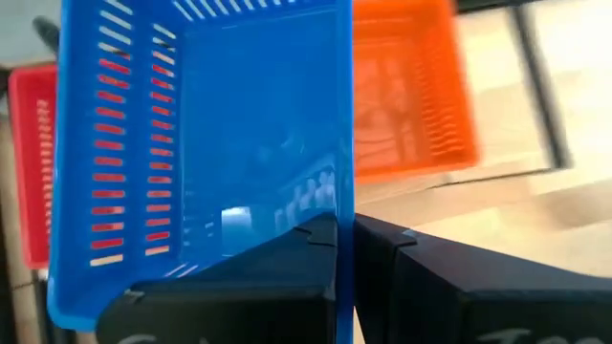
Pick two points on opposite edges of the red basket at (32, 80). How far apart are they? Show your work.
Real span ≈ 16.1 cm
Edge pixels: (32, 67), (32, 268)
Span in pixels = 268 - 67 = 201 px
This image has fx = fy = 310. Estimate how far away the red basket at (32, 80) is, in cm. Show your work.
Distance from the camera = focal length × real span / span in pixels = 310 × 16.1 / 201 = 24.8 cm
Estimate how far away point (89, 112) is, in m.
0.131
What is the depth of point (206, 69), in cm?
17.4
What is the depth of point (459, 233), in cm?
38.3
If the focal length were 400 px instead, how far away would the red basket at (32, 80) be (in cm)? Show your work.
Distance from the camera = focal length × real span / span in pixels = 400 × 16.1 / 201 = 32.0 cm
